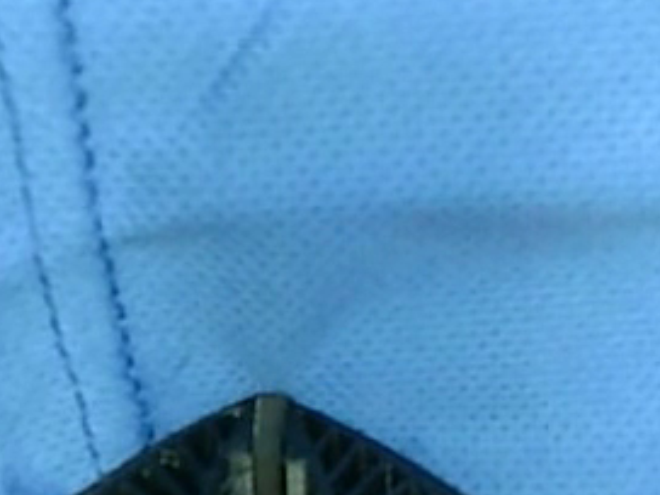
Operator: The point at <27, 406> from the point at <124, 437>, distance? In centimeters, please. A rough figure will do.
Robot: 1 cm
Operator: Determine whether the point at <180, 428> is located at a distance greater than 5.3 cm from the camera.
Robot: Yep
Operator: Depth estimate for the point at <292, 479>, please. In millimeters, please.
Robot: 114 mm
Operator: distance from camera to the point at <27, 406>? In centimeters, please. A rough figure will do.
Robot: 13 cm
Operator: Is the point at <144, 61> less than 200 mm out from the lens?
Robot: Yep
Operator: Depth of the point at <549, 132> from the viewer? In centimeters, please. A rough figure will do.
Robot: 11 cm
